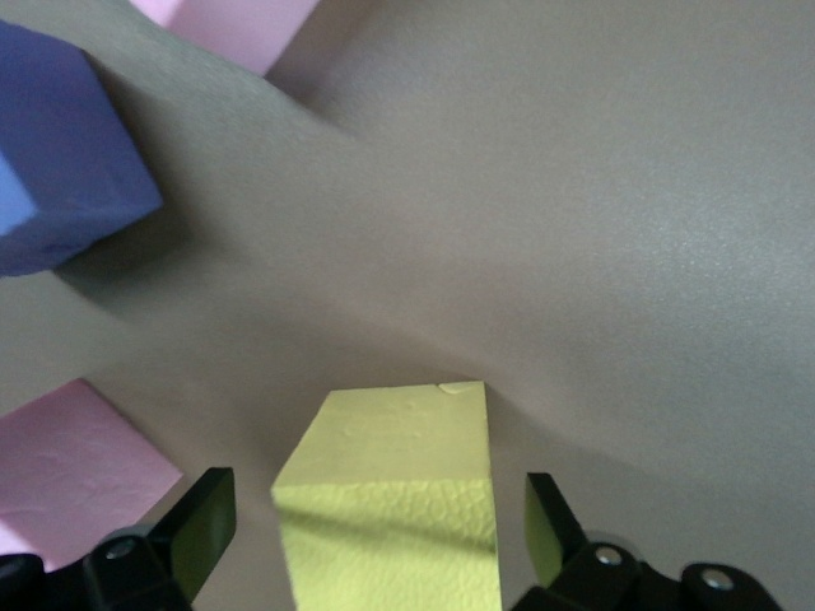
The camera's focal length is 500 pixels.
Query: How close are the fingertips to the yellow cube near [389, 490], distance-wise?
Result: About 41 millimetres.
